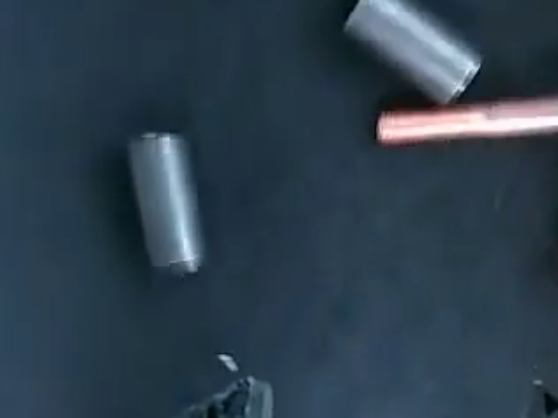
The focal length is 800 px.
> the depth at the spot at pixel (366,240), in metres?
The camera is 0.248 metres from the spot at pixel (366,240).
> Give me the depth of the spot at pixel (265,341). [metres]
The spot at pixel (265,341) sits about 0.252 metres away.
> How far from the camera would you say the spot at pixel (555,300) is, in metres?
It's 0.251 metres away.
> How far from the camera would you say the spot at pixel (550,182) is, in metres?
Depth: 0.246 metres.
